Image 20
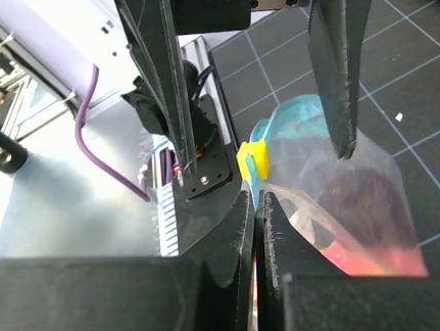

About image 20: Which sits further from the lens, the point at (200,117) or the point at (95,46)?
the point at (200,117)
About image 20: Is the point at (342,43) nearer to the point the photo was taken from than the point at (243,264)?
nope
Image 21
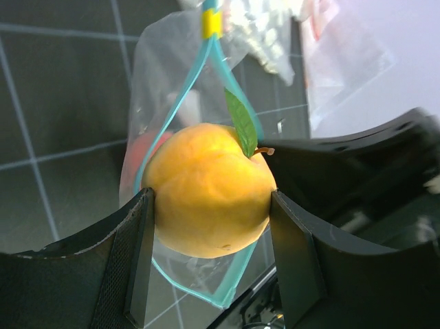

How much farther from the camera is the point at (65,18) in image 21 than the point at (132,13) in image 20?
10.4 cm
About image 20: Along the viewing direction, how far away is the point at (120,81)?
47.9 cm
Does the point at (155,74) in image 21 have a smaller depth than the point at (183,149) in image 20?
nope
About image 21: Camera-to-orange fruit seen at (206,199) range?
12.6 cm
